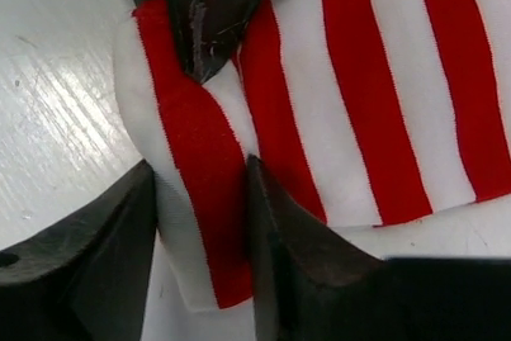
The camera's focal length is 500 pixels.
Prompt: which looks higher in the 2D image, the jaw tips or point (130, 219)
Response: the jaw tips

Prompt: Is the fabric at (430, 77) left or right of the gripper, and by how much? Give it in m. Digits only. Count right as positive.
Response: 0.071

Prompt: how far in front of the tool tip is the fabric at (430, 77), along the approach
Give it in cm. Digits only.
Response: 2.7

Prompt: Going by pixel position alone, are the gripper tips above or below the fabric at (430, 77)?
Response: below

